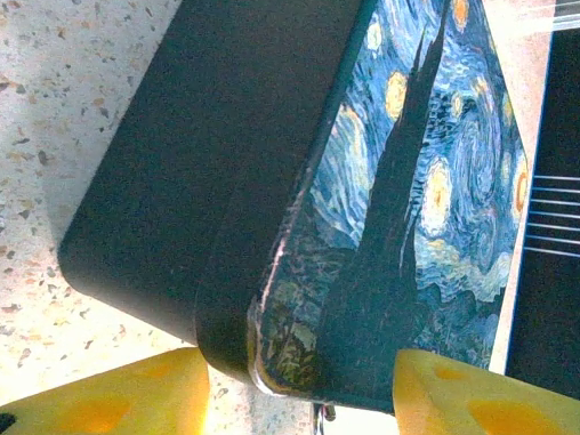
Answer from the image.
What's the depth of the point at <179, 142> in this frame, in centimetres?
About 10.8cm

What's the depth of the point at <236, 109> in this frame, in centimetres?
About 10.0cm

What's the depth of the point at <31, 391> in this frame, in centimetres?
About 11.8cm

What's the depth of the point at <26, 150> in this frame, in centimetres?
About 11.0cm

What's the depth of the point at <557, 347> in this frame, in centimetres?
About 62.8cm

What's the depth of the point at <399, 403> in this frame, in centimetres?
About 9.0cm

